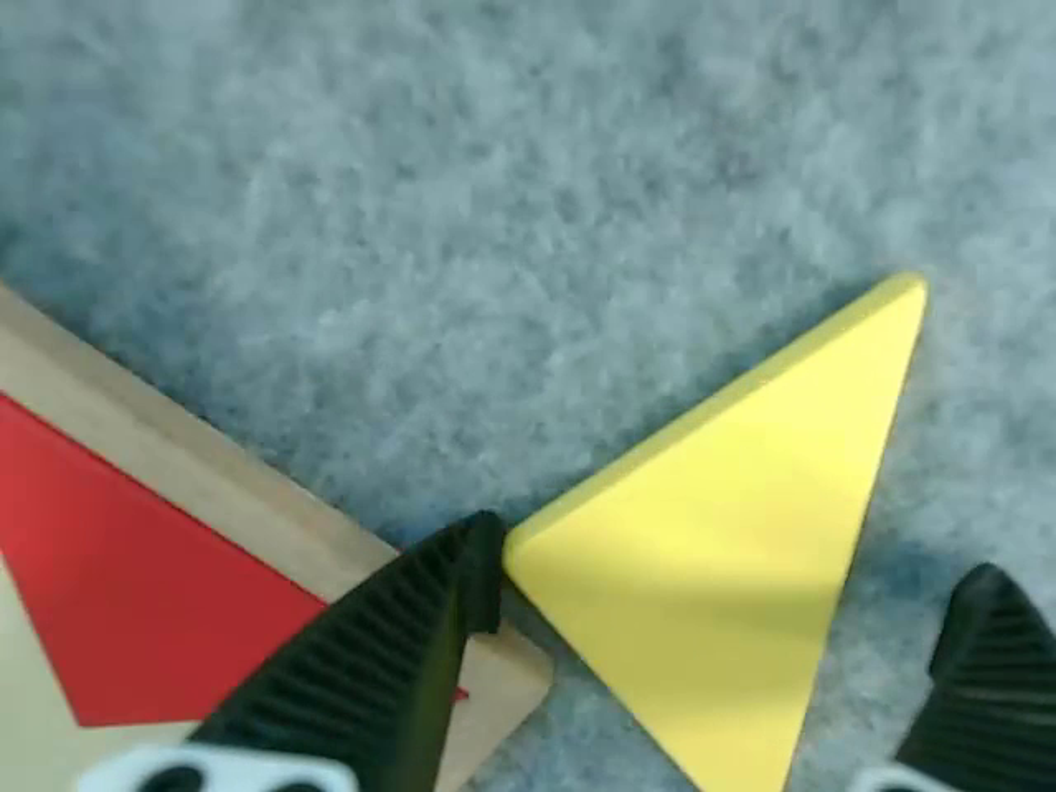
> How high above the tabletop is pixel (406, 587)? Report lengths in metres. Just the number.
0.019
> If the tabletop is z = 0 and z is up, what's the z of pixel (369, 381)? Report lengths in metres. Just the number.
0.000
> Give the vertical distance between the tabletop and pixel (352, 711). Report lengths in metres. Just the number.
0.038
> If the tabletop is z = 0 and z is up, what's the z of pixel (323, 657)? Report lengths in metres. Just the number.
0.031
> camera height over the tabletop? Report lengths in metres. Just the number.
0.101
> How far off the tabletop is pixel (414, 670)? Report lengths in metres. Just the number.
0.032
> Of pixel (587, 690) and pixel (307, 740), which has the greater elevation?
pixel (307, 740)
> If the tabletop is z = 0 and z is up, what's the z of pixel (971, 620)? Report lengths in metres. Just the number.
0.018
